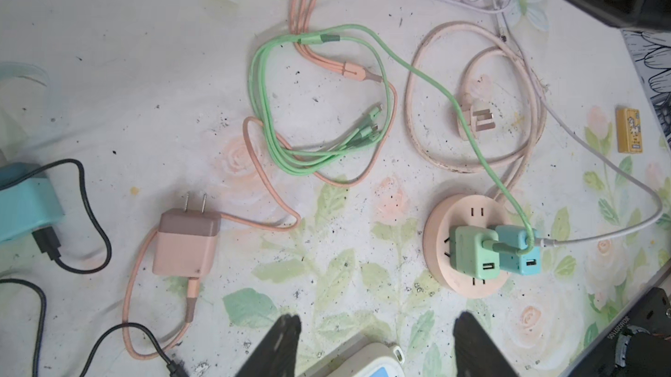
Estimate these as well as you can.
Is the pink charger at x=184, y=244's pixel column index in the image lower than the round pink socket at x=473, y=208's?
yes
Pushing the green plug at x=473, y=251 from its left side in the image, would it travel toward the middle or the edge of the photo?
the edge
If the photo is flipped horizontally, on which side of the pink charger at x=184, y=244 would the green plug at x=473, y=251 appear: right or left?
left
After spinning the image half a turn, is the round pink socket at x=473, y=208 on the right-hand side?
no
